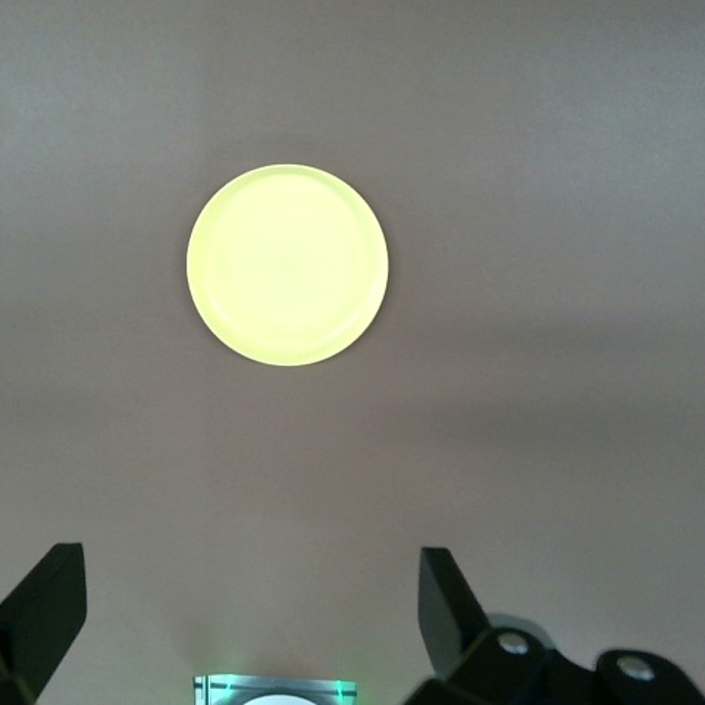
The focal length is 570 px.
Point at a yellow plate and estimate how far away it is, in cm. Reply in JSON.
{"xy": [287, 248], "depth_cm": 53.1}
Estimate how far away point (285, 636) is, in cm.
65.8
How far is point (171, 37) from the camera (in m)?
0.485
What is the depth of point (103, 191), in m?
0.522
